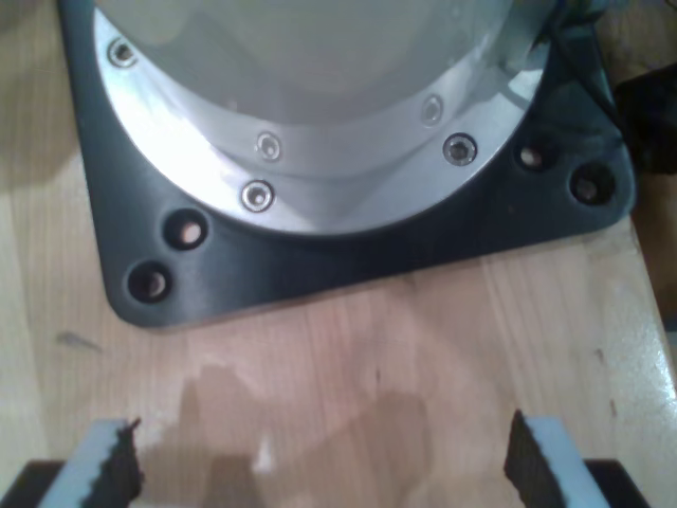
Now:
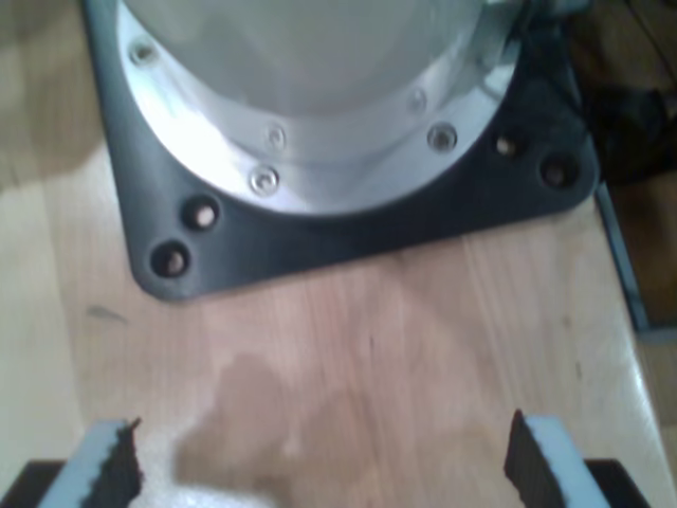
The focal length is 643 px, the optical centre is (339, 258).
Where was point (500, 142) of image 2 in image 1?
[525, 153]
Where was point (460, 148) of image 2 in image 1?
[481, 160]
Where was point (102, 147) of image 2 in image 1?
[76, 157]
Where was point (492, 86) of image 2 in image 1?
[517, 91]
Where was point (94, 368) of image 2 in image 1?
[66, 405]
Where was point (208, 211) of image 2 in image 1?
[195, 228]
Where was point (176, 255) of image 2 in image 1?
[157, 277]
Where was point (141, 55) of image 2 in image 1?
[121, 57]
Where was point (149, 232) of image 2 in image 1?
[127, 251]
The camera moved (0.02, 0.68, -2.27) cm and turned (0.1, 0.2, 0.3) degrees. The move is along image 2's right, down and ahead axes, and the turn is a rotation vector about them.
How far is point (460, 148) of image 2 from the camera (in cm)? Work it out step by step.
Same point in image 1: (481, 160)
Lens distortion: small
With the camera's turn undone = (481, 160) rotated by (-0.1, -0.2, -0.3) degrees = (478, 160)
Shift in x = 478 - 460 = 18 px
Pixels from centre = 478 - 339 = 139 px
Depth = (focal length * move right - pixels from centre * move ahead) / shift = (643 * 0.02 - 139 * (-2.27)) / 18 = (12.86 - (-315.53)) / 18 = 328.39 / 18 = 18.2 cm
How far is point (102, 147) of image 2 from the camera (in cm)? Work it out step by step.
Same point in image 1: (76, 157)
Lens distortion: small
With the camera's turn undone = (76, 157) rotated by (-0.1, -0.2, -0.3) degrees = (73, 159)
Shift in x = 73 - 102 = -29 px
Pixels from centre = 73 - 339 = -266 px
Depth = (focal length * move right - pixels from centre * move ahead) / shift = (643 * 0.02 - (-266) * (-2.27)) / (-29) = (12.86 - 603.82) / (-29) = -590.96 / (-29) = 20.4 cm
